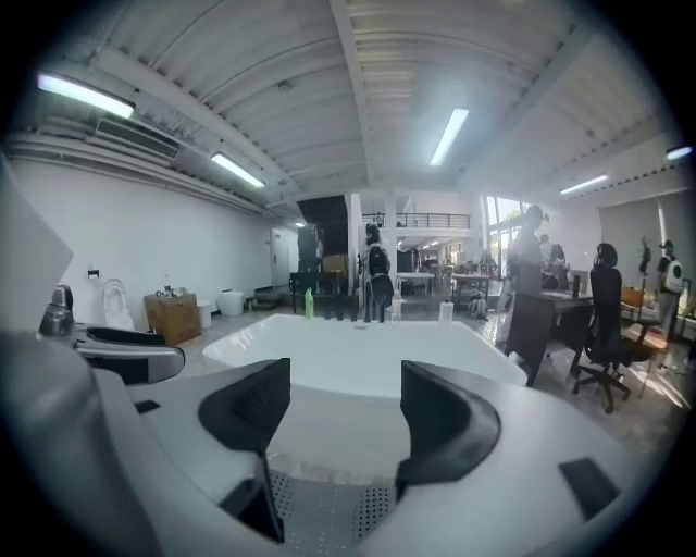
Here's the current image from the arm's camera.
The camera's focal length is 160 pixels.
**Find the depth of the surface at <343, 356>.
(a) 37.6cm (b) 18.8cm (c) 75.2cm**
c

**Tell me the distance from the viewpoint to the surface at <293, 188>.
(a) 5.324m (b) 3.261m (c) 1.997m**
b

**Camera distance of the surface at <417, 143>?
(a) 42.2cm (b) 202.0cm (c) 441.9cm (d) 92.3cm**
b

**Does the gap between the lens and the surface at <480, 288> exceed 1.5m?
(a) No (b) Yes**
b

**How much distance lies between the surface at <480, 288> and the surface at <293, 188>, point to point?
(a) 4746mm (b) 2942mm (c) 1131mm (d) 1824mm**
a

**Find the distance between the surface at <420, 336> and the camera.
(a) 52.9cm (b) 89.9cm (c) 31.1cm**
b

